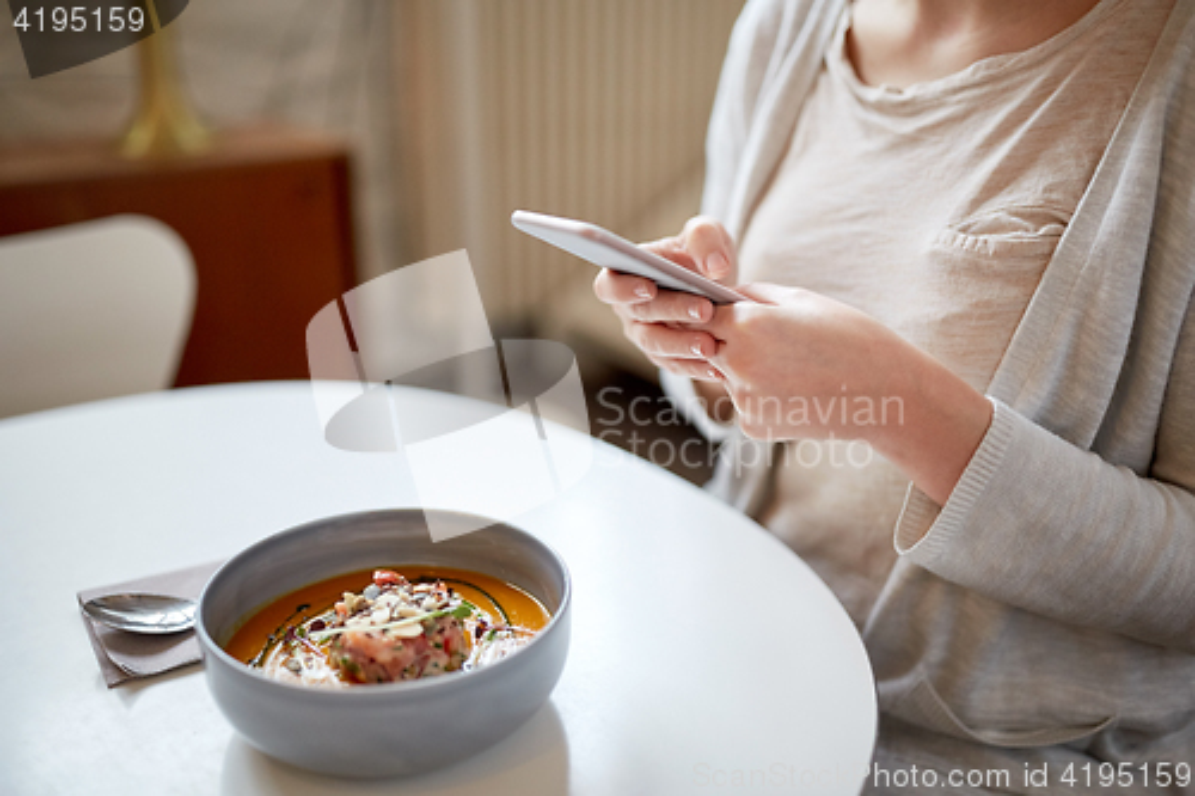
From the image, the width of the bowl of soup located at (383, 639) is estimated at 174mm.
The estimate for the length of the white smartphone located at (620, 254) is 130mm.
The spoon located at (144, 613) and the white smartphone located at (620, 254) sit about 326mm from each other.
